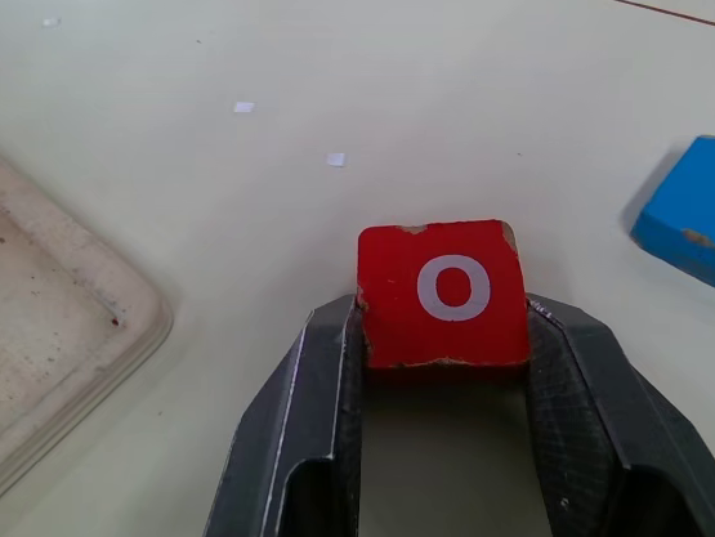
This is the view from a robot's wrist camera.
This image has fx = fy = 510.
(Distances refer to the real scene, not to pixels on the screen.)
The vector from the spot at pixel (150, 405) to the spot at pixel (334, 305) has a length of 4 cm.
The distance between the lens and the red block seen at (445, 292) is 9 cm.
Seen from the camera, the spot at pixel (401, 205) lies at a depth of 12 cm.
Looking through the camera, the spot at pixel (282, 380) is about 7 cm away.
Measured from the camera, the spot at pixel (21, 153) is 14 cm away.
Taking depth into account, the red block seen at (445, 292) and the spot at pixel (401, 205) are 4 cm apart.
Out of the spot at pixel (334, 305) and the spot at pixel (577, 484), closest to the camera is the spot at pixel (577, 484).
